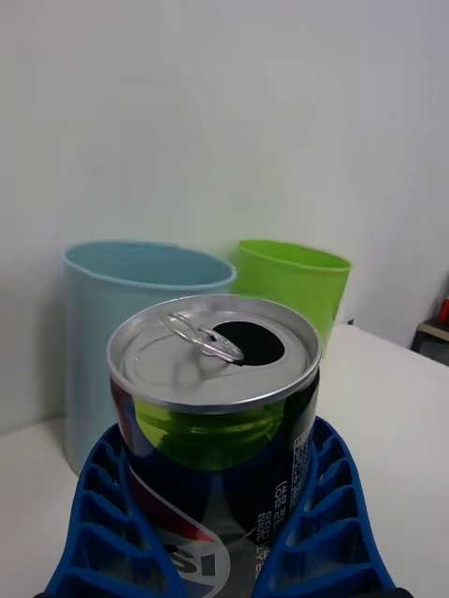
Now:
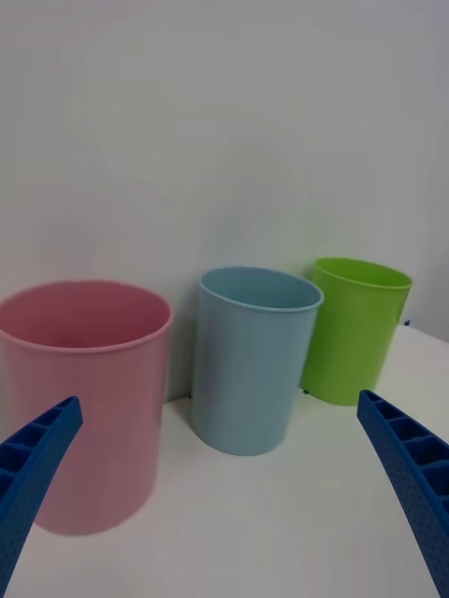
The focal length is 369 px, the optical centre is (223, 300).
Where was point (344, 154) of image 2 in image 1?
[270, 111]
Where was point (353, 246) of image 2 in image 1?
[285, 228]
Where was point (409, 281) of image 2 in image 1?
[347, 264]
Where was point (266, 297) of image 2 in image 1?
[169, 281]
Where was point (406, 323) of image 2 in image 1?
[349, 322]
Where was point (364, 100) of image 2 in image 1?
[292, 46]
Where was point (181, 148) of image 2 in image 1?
[26, 57]
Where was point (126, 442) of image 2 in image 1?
out of view
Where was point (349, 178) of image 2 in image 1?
[277, 143]
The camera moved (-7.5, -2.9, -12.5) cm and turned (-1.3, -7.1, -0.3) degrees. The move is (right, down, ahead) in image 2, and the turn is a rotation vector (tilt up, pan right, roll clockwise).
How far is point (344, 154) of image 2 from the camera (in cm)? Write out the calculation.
Same point in image 1: (270, 111)
Lens distortion: small
With the camera's turn undone = (270, 111) rotated by (1.3, 7.1, 0.3) degrees = (319, 96)
Parallax in y = 96 - 154 = -58 px
Pixels from centre = 96 - 300 = -204 px
Depth = (focal length * move down - pixels from centre * move ahead) / parallax = (369 * (-2.9) - (-204) * (-12.5)) / (-58) = (-1070.1 - 2550) / (-58) = -3620.1 / (-58) = 62.4 cm
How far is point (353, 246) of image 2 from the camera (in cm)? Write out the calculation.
Same point in image 1: (285, 228)
Lens distortion: small
With the camera's turn undone = (285, 228) rotated by (1.3, 7.1, 0.3) degrees = (334, 217)
Parallax in y = 217 - 246 = -29 px
Pixels from centre = 217 - 300 = -83 px
Depth = (focal length * move down - pixels from centre * move ahead) / parallax = (369 * (-2.9) - (-83) * (-12.5)) / (-29) = (-1070.1 - 1037.5) / (-29) = -2107.6 / (-29) = 72.7 cm
